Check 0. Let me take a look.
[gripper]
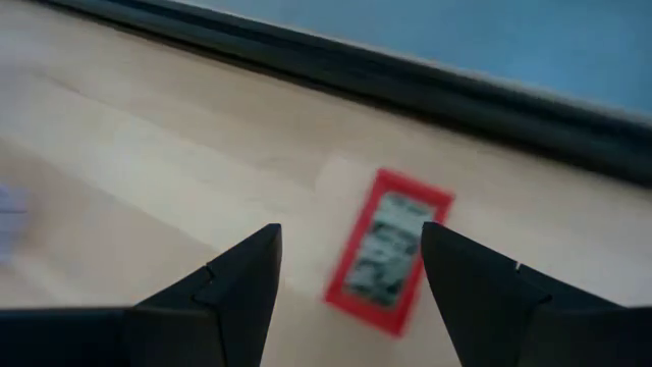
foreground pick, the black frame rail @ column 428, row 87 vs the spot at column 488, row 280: spot at column 488, row 280
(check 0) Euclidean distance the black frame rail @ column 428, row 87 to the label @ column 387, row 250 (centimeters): 8.1
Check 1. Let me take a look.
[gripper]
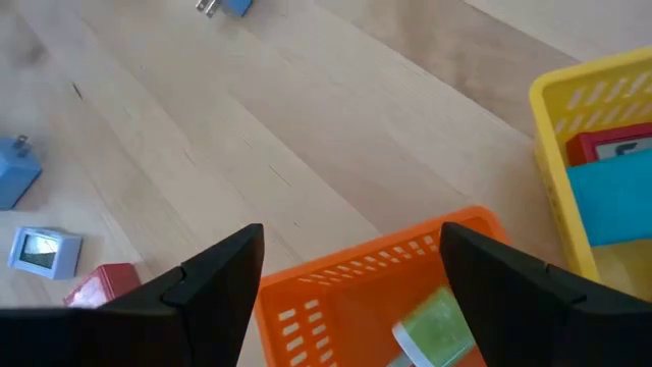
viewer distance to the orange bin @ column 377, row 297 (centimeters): 19.1
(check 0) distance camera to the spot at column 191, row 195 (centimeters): 17.4
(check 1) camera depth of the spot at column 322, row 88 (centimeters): 22.8
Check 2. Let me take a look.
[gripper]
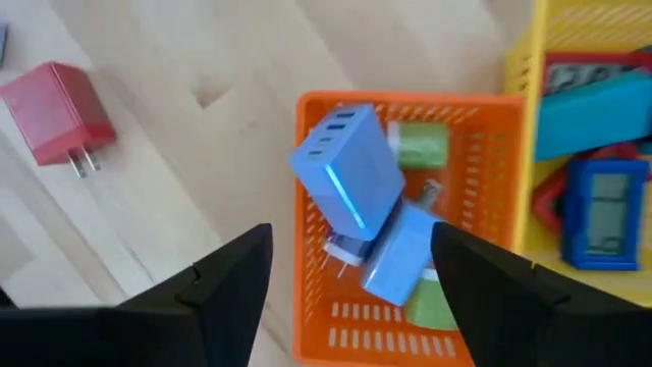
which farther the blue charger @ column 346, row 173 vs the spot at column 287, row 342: spot at column 287, row 342
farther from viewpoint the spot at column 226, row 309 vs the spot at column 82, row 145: spot at column 82, row 145
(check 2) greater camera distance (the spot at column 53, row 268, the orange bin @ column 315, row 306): spot at column 53, row 268
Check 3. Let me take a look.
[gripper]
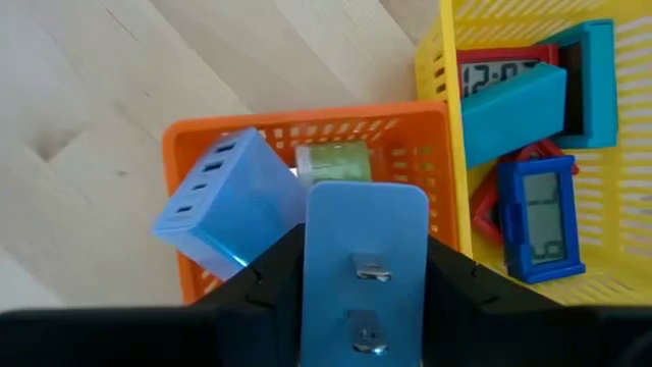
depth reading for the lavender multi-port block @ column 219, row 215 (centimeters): 10.3
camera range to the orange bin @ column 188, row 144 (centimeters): 12.6
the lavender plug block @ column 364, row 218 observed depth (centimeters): 7.5
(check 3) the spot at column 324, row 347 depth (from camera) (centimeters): 7.7
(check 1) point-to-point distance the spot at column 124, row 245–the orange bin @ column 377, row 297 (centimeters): 20.6
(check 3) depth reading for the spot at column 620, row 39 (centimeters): 16.1
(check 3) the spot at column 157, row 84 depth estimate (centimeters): 17.2
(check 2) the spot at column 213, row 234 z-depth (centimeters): 24.4
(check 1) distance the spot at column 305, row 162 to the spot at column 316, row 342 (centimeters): 10.9
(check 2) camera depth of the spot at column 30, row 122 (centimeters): 21.6
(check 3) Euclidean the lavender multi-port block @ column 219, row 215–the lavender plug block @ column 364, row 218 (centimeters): 5.0
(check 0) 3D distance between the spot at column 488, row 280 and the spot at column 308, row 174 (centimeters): 10.9
